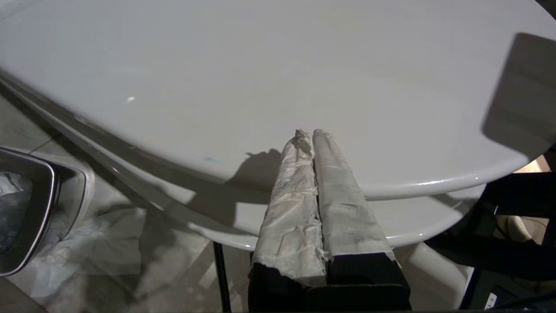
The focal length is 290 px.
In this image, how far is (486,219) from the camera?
587 mm

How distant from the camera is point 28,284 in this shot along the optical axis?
2.150 ft

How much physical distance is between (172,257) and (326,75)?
0.702m

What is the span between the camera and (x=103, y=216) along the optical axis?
0.717 metres

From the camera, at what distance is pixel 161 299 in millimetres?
763

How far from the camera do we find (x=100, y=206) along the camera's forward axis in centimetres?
72.5

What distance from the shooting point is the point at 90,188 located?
72.2 centimetres

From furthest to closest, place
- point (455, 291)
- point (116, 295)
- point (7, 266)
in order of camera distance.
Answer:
point (116, 295) > point (455, 291) > point (7, 266)

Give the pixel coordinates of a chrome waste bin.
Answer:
[20, 217]

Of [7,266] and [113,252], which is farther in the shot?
[113,252]

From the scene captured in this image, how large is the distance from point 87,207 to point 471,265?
85.8 centimetres

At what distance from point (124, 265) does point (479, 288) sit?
0.792 m

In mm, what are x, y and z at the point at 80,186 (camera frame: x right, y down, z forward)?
(-464, 71, 695)

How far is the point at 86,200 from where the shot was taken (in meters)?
0.716

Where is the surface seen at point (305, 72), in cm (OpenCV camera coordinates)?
(2.2, -6.5, 22.7)

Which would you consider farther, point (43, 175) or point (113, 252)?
point (113, 252)

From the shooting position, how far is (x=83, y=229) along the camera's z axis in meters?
0.693

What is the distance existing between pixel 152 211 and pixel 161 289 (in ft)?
0.674
